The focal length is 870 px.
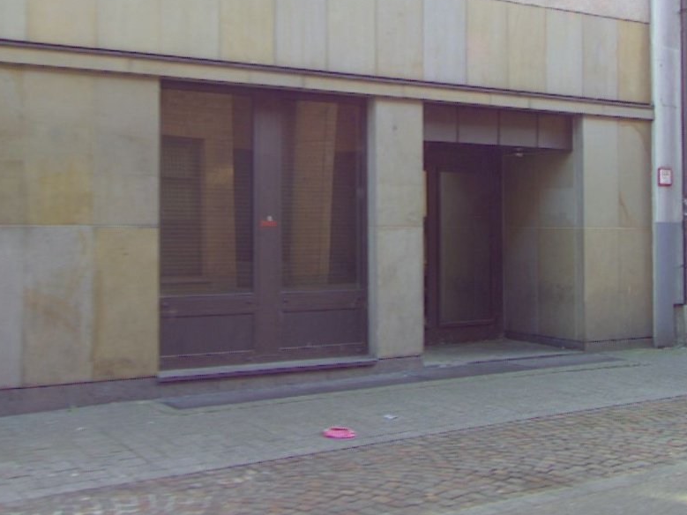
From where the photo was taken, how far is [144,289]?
746 centimetres

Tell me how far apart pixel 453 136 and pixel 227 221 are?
112 inches

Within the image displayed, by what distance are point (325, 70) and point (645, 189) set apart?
4883mm

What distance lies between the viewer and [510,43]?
10.1 metres

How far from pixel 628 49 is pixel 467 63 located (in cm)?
269

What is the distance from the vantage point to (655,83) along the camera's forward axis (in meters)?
11.5

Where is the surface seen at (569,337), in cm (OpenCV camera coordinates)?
(261, 88, 1098)

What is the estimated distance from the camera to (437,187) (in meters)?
12.5

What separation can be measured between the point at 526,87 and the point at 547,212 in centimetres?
168

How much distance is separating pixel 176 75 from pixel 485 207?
5.17 meters

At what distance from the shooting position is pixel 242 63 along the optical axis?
26.1 ft

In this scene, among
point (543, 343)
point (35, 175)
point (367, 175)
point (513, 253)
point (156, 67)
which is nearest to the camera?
point (35, 175)

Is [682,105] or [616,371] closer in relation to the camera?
[616,371]

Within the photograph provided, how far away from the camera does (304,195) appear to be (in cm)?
909

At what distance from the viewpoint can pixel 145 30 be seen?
7.40 metres

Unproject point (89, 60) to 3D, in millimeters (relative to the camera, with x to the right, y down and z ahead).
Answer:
(-2146, -1599, 7041)

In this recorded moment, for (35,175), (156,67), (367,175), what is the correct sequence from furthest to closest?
(367,175), (156,67), (35,175)

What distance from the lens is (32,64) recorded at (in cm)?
678

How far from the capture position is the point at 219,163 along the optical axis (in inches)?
334

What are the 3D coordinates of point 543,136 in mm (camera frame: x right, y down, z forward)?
(2271, -1367, 10542)

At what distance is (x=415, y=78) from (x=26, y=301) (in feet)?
15.1

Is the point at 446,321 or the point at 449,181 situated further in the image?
the point at 449,181
